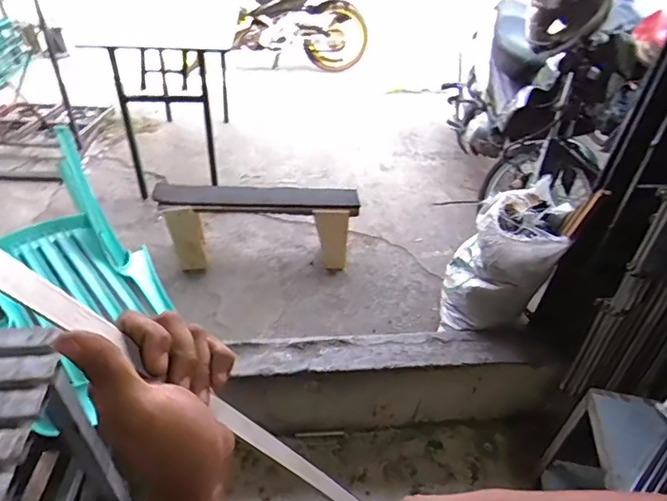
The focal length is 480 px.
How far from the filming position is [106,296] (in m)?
1.561

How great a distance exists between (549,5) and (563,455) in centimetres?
158.8

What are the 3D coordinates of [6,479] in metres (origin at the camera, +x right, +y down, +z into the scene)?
(-0.512, 0.358, 0.760)

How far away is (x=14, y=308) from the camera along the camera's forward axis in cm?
144.2

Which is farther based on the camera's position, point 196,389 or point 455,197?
point 455,197

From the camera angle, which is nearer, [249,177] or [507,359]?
[507,359]

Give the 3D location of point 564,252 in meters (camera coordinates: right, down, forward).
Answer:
(0.644, 0.005, 1.354)

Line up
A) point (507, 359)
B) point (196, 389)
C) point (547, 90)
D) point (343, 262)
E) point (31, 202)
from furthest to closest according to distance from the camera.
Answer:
point (31, 202), point (343, 262), point (547, 90), point (507, 359), point (196, 389)

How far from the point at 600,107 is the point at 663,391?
103.0cm

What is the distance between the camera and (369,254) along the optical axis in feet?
6.929

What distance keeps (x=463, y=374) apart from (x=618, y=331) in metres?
0.456

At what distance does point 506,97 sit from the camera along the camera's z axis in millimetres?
2161

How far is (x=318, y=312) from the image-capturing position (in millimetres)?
1819

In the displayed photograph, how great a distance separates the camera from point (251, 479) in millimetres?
1599

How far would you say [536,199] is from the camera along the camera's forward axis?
1.513 meters

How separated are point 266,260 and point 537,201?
108.0cm

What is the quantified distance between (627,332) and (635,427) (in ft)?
0.895

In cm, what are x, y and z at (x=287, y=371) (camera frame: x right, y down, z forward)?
(-14.2, 37.7, 151.6)

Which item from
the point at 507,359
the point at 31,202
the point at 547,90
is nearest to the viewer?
the point at 507,359

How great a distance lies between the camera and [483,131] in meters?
2.215

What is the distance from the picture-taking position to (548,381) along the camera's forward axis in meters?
1.481

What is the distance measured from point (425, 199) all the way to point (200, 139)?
1.240 metres

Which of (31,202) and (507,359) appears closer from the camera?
(507,359)
